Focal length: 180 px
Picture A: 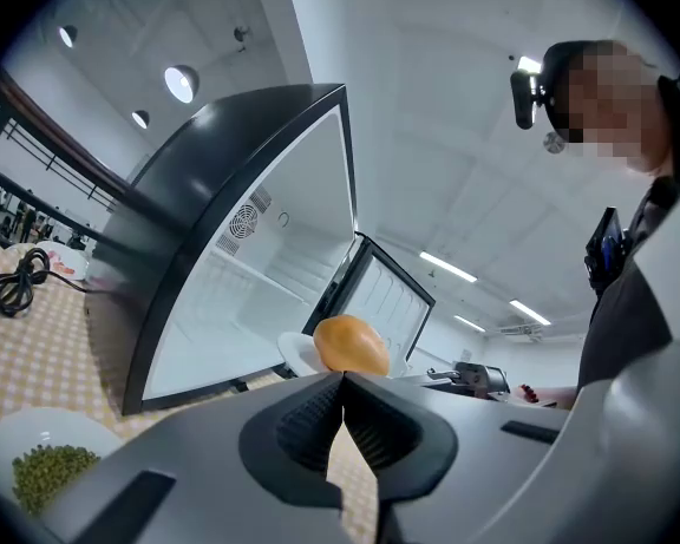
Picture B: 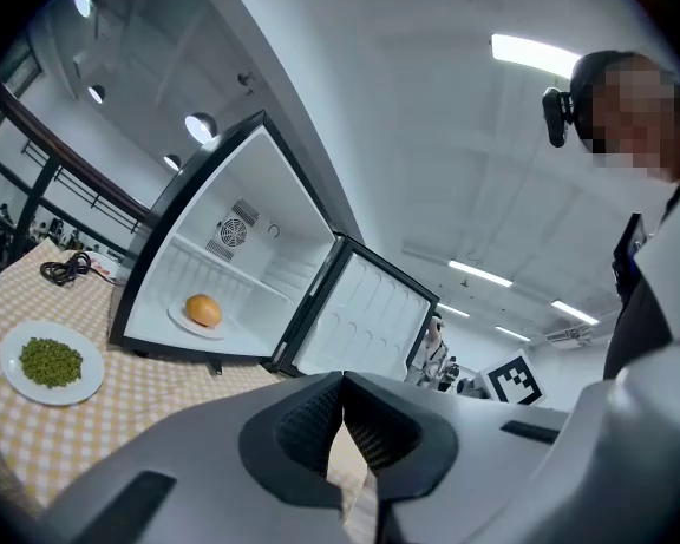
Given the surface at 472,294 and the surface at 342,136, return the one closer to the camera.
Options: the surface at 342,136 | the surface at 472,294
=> the surface at 342,136
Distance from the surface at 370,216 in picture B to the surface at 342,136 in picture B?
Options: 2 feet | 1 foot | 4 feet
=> 4 feet
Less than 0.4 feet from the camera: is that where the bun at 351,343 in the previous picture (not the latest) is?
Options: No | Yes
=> No
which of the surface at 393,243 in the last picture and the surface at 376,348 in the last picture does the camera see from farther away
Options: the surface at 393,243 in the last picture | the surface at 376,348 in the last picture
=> the surface at 393,243 in the last picture
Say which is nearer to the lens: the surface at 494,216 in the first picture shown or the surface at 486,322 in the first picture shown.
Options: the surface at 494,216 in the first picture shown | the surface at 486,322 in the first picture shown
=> the surface at 494,216 in the first picture shown
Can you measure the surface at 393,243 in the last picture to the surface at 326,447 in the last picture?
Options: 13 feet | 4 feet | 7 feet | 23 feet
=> 13 feet
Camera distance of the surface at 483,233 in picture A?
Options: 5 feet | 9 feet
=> 9 feet
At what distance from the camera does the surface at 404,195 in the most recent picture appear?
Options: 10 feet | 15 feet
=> 10 feet
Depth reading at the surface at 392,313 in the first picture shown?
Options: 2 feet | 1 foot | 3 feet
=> 2 feet
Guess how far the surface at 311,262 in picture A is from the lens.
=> 2 feet
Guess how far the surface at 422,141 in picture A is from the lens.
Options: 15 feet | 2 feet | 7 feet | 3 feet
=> 7 feet
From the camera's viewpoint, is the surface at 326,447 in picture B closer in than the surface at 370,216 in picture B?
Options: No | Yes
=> Yes
